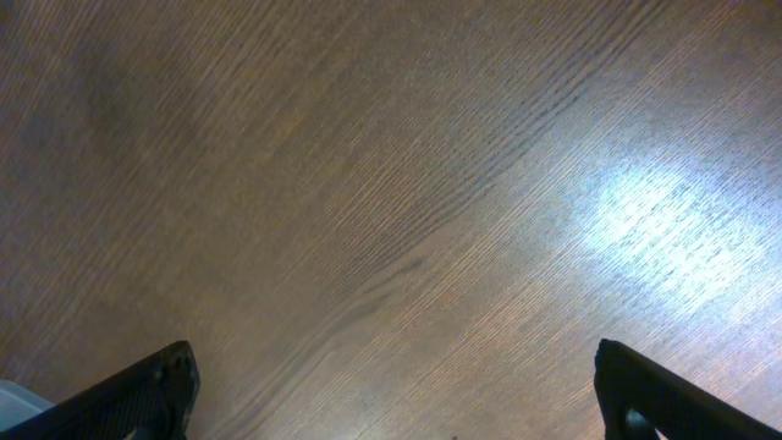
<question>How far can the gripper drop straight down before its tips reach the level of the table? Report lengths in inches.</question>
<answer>8</answer>
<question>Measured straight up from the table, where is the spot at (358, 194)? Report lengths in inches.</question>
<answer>0</answer>
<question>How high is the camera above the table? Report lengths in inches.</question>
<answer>11</answer>
